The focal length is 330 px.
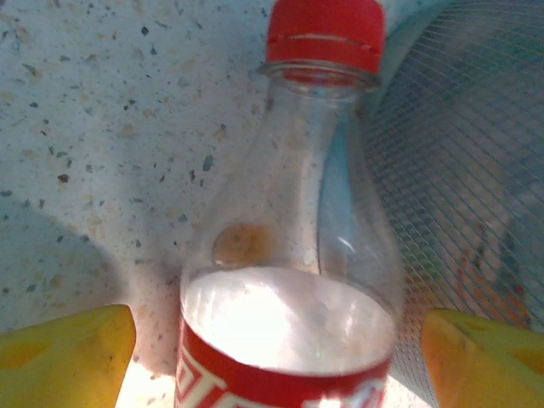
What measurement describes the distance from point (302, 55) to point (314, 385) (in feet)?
0.244

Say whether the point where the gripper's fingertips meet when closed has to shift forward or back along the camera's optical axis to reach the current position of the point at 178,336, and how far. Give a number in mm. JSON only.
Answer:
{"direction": "forward", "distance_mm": 21}

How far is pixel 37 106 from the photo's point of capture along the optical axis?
79 millimetres

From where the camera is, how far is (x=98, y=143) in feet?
0.288

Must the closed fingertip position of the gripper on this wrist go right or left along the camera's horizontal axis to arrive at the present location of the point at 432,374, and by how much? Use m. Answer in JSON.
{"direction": "right", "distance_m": 0.041}

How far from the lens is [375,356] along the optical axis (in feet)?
0.252

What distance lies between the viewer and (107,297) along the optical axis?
9.8 centimetres

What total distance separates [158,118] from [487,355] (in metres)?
0.098

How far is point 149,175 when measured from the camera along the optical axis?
97 millimetres

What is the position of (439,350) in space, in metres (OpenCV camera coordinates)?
(0.043, 0.037, 0.083)

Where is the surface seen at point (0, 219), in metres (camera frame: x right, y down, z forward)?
(-0.066, 0.004, 0.079)

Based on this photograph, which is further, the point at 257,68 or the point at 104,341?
the point at 257,68

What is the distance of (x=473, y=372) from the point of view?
0.070 meters

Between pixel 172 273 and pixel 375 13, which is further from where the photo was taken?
pixel 172 273

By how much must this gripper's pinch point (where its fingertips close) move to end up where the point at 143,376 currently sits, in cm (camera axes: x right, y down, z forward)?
(-4.4, 2.4, 1.6)

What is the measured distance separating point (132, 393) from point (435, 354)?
95 millimetres

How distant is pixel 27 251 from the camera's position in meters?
0.084

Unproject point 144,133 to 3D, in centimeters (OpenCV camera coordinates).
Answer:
(-3.6, -2.0, 9.4)

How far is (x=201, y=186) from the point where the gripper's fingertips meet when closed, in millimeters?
49

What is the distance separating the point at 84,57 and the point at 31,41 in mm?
11

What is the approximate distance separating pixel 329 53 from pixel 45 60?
0.220 ft

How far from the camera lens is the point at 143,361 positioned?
0.108 metres

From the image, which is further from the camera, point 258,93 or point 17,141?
point 258,93

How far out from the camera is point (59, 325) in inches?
2.99
